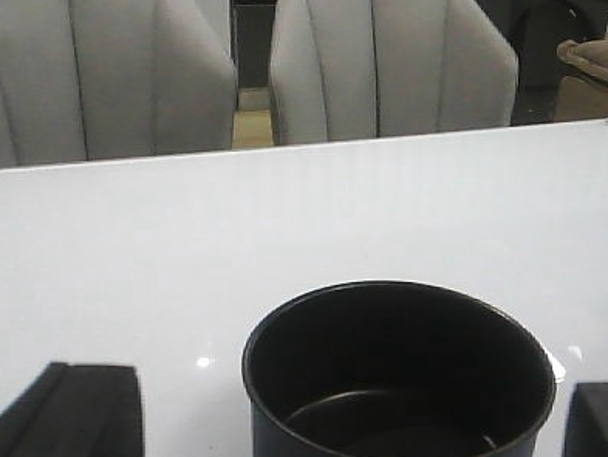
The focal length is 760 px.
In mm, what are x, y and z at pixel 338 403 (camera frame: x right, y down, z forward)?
(23, 117, 505)

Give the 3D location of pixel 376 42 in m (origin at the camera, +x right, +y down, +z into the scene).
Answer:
(0.134, -0.340, 1.393)

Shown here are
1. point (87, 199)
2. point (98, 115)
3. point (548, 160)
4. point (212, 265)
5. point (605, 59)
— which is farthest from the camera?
point (605, 59)

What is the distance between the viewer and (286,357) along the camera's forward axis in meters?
0.47

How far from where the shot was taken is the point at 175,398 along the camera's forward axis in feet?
1.67

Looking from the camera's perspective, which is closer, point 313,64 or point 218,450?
point 218,450

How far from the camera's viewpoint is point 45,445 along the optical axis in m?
0.09

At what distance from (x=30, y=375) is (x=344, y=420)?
218mm

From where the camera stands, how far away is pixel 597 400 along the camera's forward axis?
9.8cm

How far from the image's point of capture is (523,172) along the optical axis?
88.5cm

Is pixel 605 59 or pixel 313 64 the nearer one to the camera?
pixel 313 64

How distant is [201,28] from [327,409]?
0.90 m

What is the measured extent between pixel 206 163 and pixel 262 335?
481 millimetres

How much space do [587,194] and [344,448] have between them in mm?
499

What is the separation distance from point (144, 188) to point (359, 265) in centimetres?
27.0

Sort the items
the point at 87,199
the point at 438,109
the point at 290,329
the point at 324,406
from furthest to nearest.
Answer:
the point at 438,109 → the point at 87,199 → the point at 324,406 → the point at 290,329

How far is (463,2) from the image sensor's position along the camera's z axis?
1.37 m

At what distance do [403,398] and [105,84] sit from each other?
93.9cm

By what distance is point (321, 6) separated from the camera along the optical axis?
1333mm

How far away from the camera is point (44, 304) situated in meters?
0.61

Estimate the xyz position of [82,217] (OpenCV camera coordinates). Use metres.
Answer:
(-0.213, -0.010, 0.754)

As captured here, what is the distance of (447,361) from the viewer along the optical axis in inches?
19.32

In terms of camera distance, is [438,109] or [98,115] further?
[438,109]
